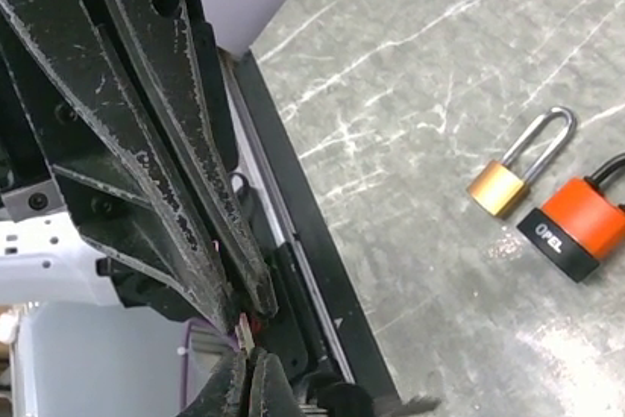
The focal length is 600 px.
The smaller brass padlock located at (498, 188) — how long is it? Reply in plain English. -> close to 7.4 cm
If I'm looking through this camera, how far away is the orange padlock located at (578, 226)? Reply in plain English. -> Maybe 31.7 cm.
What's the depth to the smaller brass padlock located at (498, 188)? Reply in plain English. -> It's about 36.8 cm away.
